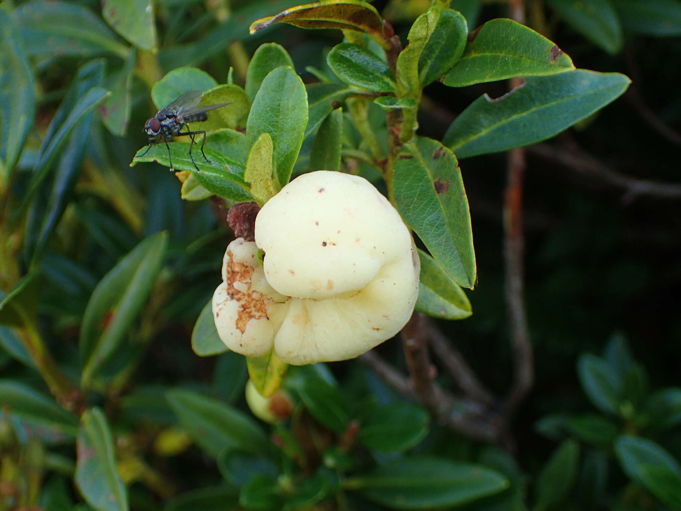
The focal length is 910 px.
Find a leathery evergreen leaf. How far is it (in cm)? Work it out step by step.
Position in the image: (532, 111)
Endpoints: (443, 142), (626, 78)
Span in the image = sqrt((626 - 443)**2 + (142 - 78)**2) = 194 px
Physical span ~ 1.9 cm
Distance from the camera = focal length * physical span / span in the image = 910 * 1.9 / 194 = 8.9 cm
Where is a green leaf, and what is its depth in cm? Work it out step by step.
Position in the image: (63, 165)
Endpoints: (32, 265), (93, 61)
Span in the image = sqrt((93 - 32)**2 + (265 - 61)**2) = 213 px
Physical span ~ 2.6 cm
Distance from the camera = focal length * physical span / span in the image = 910 * 2.6 / 213 = 11.1 cm
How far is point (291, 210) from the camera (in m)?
0.074
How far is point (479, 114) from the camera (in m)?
0.093
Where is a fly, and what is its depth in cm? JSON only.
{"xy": [178, 121], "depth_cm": 8.5}
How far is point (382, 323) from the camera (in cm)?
7.7
